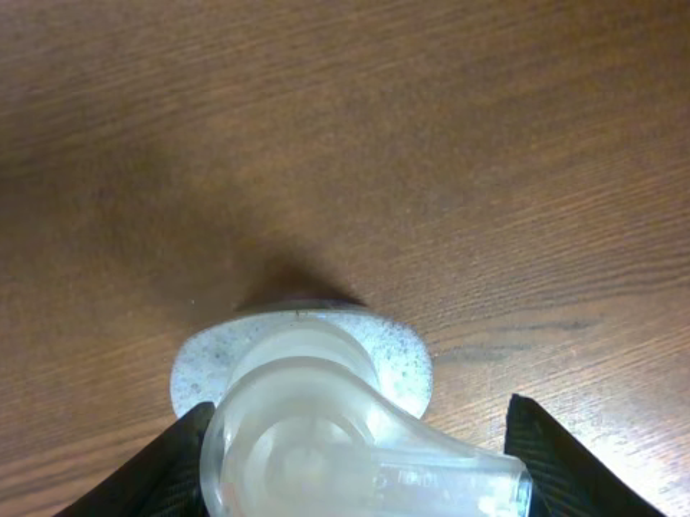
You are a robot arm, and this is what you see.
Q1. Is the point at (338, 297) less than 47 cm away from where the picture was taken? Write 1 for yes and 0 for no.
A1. 1

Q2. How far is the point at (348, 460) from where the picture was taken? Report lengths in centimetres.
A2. About 7.8 cm

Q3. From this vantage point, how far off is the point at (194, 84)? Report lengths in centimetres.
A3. About 24.4 cm

